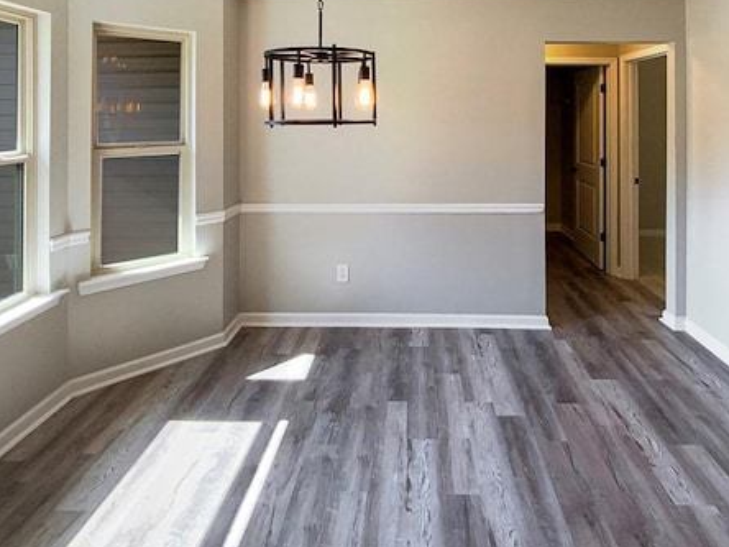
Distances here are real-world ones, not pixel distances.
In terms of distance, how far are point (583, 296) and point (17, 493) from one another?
4713 millimetres

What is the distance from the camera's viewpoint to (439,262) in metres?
5.32

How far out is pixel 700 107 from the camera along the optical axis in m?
4.74

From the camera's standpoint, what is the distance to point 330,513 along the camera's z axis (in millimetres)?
2688

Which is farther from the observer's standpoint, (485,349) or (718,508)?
(485,349)

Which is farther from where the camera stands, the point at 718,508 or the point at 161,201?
the point at 161,201

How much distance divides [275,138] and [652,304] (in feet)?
10.8

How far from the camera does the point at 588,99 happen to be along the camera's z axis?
308 inches

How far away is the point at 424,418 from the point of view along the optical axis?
11.8ft

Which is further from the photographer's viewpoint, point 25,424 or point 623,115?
point 623,115

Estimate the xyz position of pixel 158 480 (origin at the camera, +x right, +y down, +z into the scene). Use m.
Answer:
(-0.82, 0.82, 2.99)

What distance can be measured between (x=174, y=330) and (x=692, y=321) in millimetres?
3459

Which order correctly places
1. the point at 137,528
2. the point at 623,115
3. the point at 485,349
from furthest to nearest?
the point at 623,115, the point at 485,349, the point at 137,528

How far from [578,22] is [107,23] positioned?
3033mm

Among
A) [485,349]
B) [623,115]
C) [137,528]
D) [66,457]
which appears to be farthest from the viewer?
[623,115]

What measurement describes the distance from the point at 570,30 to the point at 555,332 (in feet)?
6.91

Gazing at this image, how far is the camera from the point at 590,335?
507 cm

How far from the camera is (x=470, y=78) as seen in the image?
16.8 feet

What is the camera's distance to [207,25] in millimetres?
4636

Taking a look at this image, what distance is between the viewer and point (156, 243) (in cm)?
462

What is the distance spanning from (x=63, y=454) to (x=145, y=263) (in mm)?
1498

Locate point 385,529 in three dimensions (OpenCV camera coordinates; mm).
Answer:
(73, 886, 2558)

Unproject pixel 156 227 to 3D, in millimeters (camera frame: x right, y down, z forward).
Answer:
(-1274, -284, 4616)
